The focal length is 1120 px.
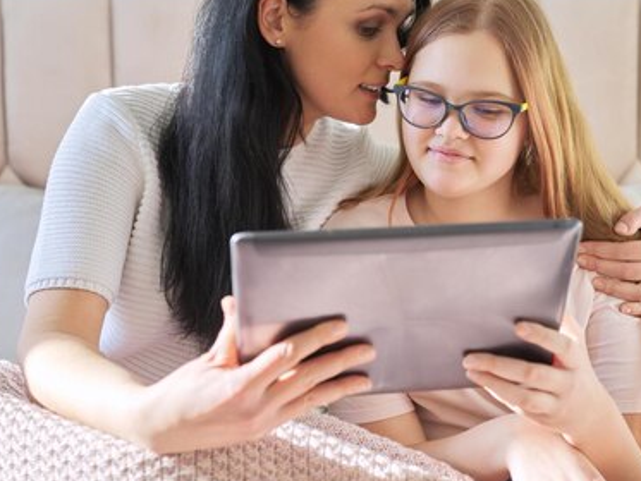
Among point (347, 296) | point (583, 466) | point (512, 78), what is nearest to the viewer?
point (347, 296)

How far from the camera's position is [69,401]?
1.06m

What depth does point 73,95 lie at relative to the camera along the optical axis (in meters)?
2.53

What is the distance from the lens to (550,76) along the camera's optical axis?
1.34 m

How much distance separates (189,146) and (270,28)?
7.4 inches

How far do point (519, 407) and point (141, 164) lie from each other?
0.58 metres

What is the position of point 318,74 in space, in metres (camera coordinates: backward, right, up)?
(-1.46, 0.00, 0.22)

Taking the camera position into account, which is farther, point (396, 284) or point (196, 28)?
point (196, 28)

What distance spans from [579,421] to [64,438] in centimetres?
48

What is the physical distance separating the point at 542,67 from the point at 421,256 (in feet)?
1.82

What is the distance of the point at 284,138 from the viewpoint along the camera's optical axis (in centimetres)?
149

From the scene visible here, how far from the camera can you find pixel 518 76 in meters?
1.31

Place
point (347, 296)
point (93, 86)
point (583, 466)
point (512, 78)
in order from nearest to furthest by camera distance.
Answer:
point (347, 296) < point (583, 466) < point (512, 78) < point (93, 86)

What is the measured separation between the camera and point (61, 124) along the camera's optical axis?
2532 millimetres

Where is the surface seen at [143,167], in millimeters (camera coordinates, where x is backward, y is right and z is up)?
(-1369, -214, 89)

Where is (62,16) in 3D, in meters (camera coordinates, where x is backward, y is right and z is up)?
(-2.52, -0.57, 0.50)

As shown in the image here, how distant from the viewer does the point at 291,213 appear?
4.91 feet

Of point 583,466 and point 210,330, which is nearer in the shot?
point 583,466

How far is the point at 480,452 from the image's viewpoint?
117 centimetres

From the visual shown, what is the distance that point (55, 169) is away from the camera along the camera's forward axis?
1.34 metres

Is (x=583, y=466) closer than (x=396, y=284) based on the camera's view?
No

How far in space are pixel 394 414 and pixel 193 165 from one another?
389mm

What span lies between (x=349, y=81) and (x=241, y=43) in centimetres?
15
